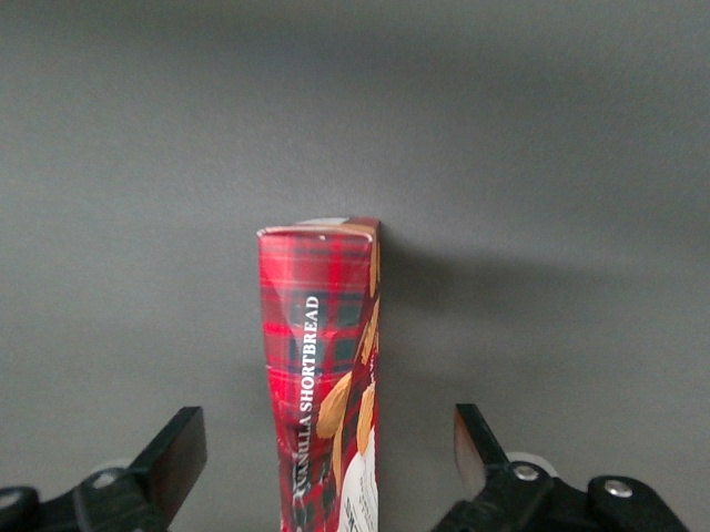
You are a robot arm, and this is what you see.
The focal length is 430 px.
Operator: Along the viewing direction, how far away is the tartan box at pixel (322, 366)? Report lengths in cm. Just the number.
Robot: 14.7
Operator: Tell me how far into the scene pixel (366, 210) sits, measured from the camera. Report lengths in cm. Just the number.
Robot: 24.6
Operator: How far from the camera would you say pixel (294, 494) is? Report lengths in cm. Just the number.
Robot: 15.3
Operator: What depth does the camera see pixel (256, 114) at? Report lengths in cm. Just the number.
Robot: 24.1
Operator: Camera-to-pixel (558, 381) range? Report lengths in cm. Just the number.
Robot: 25.6
